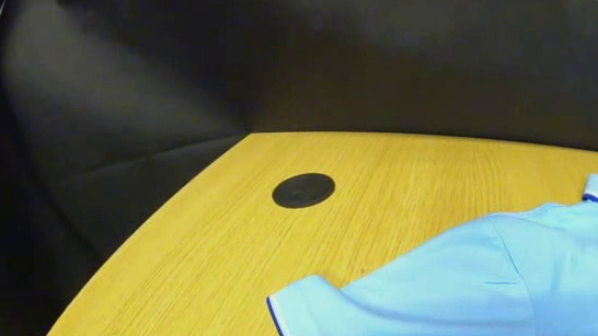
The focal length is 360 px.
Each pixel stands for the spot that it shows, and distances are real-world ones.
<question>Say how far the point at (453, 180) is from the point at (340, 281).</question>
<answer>145 millimetres.</answer>
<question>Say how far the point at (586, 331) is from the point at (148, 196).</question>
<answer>504 millimetres.</answer>
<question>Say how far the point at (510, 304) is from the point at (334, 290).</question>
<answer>94 millimetres.</answer>
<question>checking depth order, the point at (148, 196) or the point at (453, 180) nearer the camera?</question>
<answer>The point at (453, 180).</answer>
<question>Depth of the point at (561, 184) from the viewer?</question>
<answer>232 millimetres.</answer>
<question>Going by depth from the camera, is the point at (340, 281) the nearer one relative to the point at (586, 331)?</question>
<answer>No.</answer>
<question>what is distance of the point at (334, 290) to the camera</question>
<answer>169 millimetres.</answer>
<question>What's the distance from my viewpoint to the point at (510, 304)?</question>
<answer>140 millimetres.</answer>
